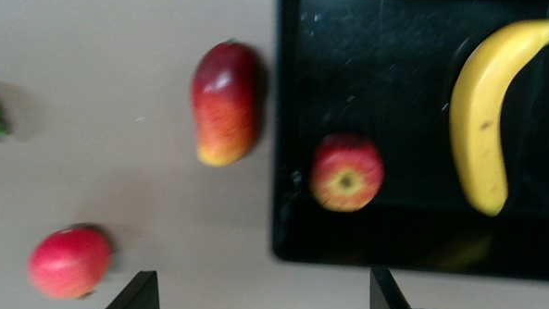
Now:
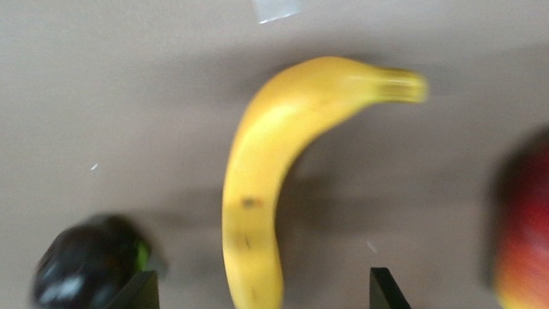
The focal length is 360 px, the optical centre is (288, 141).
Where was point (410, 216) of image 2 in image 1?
[160, 99]
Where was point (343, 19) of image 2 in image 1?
out of view
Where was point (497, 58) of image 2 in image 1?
[195, 0]
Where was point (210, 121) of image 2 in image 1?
[35, 25]
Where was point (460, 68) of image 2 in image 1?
[175, 5]
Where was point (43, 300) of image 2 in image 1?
out of view
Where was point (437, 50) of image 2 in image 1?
out of view
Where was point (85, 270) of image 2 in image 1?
out of view
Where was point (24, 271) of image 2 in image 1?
out of view
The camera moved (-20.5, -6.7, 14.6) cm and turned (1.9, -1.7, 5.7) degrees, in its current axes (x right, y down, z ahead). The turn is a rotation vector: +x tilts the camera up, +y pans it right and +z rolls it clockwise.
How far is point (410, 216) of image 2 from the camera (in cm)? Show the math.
Match in image 1: (160, 99)
Lens distortion: small
With the camera's turn undone = (160, 99) rotated by (-1.9, 1.7, -5.7) degrees = (169, 124)
Parallax in x = 169 - 410 = -241 px
Pixels from centre = 169 - 288 = -119 px
Depth = (focal length × move right - pixels from centre × move ahead) / parallax = (360 × (-20.5) - (-119) × 14.6) / (-241) = (-7380 - (-1737.4)) / (-241) = -5642.6 / (-241) = 23.4 cm
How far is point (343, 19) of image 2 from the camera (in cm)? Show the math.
Match in image 1: out of view, so can't triangulate
Depth by eye ≈ 19.7 cm
